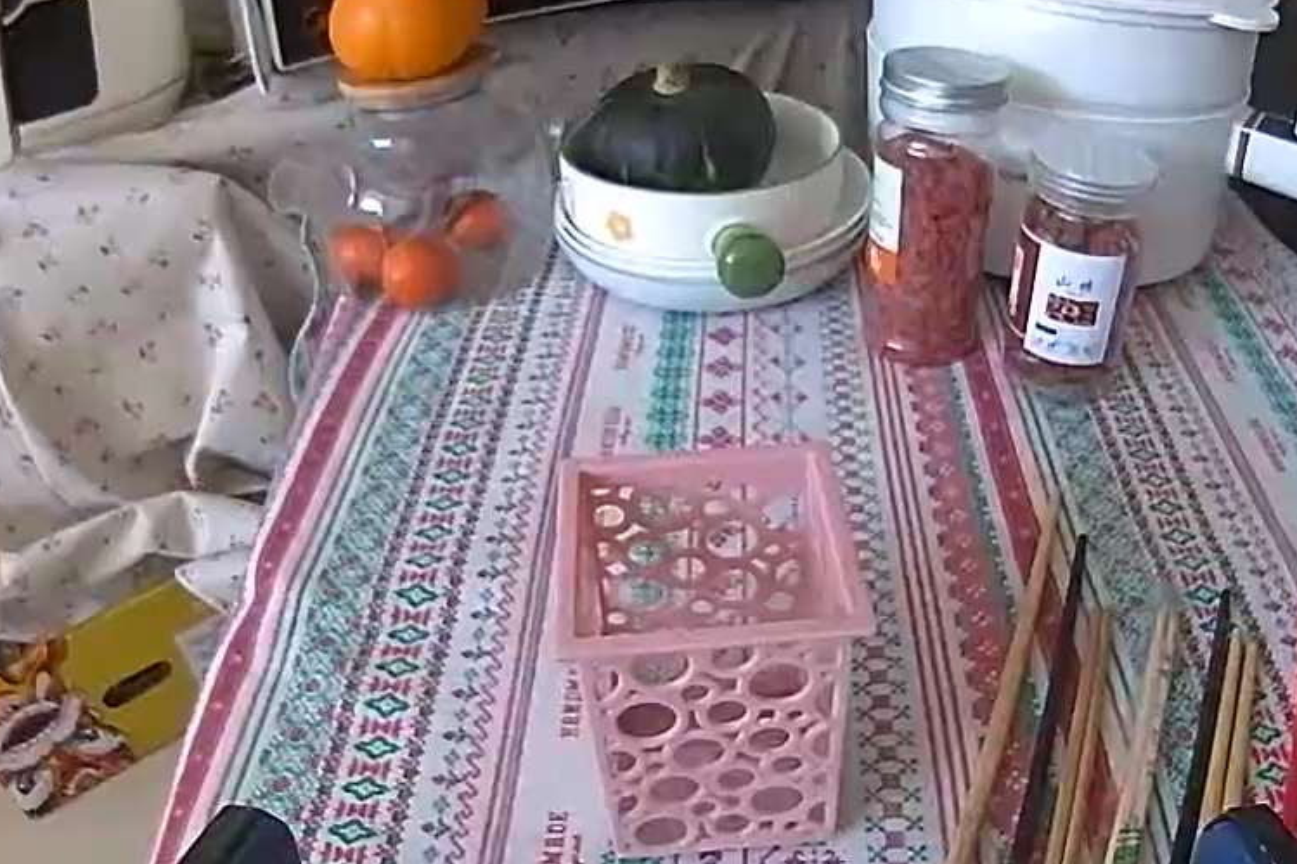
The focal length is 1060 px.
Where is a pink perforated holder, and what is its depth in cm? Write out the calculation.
Pixel: (712, 572)
Endpoints: (704, 452), (726, 847)
Size in the image = sqrt((726 - 704)^2 + (847 - 452)^2) = 396 px
Actual size ≈ 11.8 cm
Distance from the camera = focal length * actual size / size in the image = 1060 * 11.8 / 396 = 31.6 cm
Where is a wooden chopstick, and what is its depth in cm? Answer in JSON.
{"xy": [1048, 729], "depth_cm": 34.6}
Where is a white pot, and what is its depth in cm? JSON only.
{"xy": [1145, 58], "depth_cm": 46.0}
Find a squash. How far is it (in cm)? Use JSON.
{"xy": [693, 127], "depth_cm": 51.0}
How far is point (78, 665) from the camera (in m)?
0.62
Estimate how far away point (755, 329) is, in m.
0.54
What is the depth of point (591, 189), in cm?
51.1
